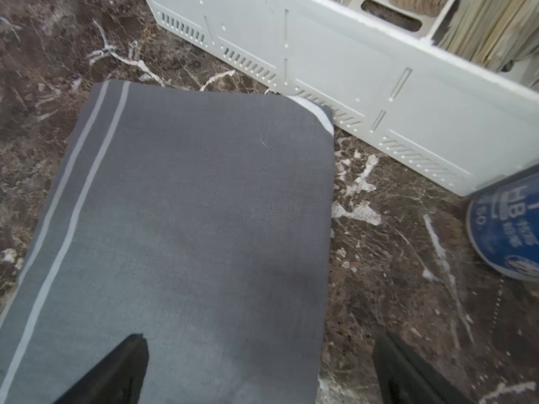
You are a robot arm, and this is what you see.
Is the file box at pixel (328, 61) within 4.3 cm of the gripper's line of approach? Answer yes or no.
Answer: No
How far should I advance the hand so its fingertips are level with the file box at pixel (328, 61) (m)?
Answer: 0.127 m from the fingertips.
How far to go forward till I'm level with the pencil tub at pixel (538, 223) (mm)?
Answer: 53 mm in the pointing direction.
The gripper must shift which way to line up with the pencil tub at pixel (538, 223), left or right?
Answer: That's right.
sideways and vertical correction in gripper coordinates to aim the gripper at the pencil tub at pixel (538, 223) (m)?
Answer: It's 0.149 m right and 0.022 m up.
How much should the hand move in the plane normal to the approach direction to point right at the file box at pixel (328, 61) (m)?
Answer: Shift 0.046 m right and 0.095 m up.
